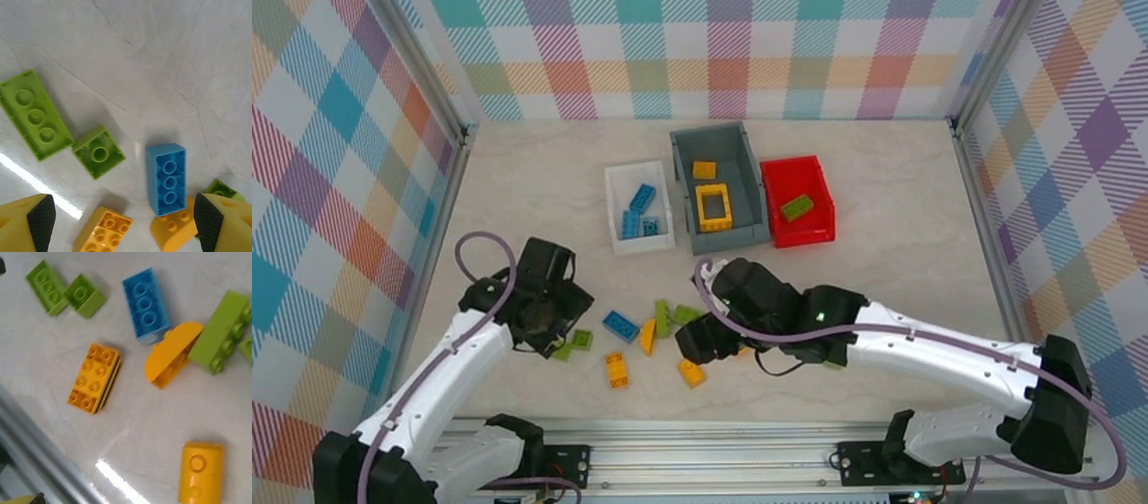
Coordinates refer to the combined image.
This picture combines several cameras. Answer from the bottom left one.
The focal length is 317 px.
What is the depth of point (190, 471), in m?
0.238
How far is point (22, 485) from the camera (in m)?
0.326
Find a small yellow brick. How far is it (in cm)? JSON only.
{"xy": [202, 473], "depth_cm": 23.5}
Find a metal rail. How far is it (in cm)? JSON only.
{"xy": [38, 464], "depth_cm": 32.3}
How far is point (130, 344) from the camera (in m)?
0.311
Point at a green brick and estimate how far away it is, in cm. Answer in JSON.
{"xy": [220, 331], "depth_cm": 24.8}
